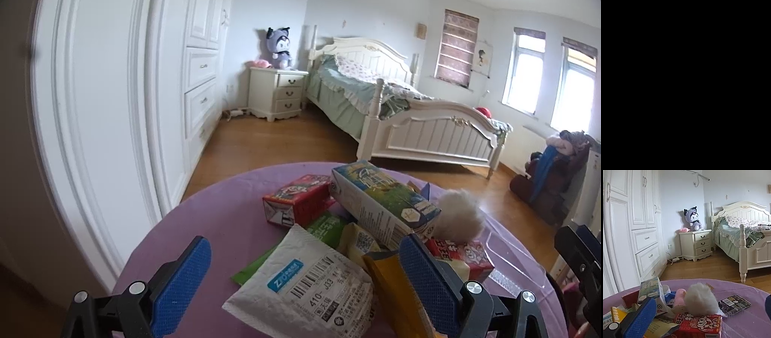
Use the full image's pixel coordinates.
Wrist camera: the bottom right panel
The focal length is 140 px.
* **point [634, 238] or the white fluffy ball at pixel [700, 298] farther away:** Point [634, 238]
* **point [632, 293] depth estimate:** 334 mm
* **spatial distance point [634, 238] to the white fluffy ball at pixel [700, 298]:** 1215 mm
* **point [696, 219] vs point [604, 237] depth delta:** 2187 mm
* **point [700, 332] observed depth:** 186 mm
